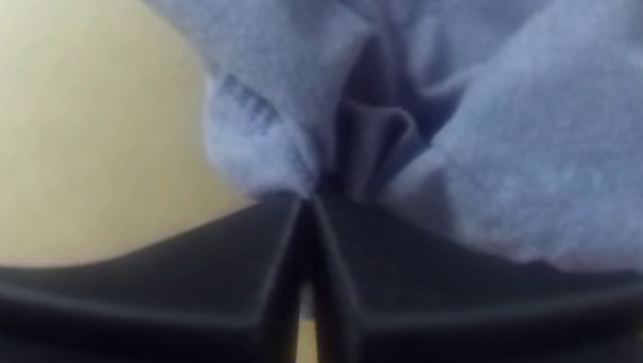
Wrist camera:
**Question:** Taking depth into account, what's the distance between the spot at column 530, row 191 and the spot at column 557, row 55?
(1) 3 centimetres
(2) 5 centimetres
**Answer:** (1) 3 centimetres

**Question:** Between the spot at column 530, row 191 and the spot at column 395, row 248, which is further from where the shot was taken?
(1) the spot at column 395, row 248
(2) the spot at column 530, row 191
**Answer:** (2) the spot at column 530, row 191

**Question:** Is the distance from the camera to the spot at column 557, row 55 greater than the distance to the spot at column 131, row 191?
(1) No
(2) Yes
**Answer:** (1) No

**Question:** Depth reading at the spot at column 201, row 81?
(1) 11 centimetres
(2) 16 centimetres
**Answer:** (2) 16 centimetres

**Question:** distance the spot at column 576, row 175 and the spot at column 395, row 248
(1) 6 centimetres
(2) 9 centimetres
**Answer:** (1) 6 centimetres

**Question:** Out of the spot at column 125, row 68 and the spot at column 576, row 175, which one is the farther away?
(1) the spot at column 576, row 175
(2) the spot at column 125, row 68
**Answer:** (2) the spot at column 125, row 68

